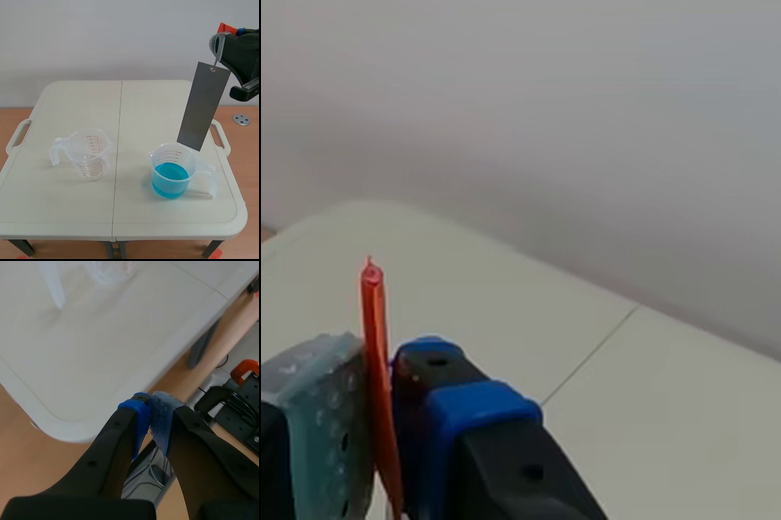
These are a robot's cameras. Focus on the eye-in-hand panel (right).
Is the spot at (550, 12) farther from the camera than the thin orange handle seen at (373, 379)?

yes

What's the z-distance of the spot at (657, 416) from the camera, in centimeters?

around 55.7 centimeters

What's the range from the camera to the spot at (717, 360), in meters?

around 0.604 meters

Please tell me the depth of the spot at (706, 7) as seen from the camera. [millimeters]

around 665 millimeters

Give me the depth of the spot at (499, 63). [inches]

around 30.9 inches

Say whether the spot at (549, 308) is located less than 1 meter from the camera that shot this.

yes

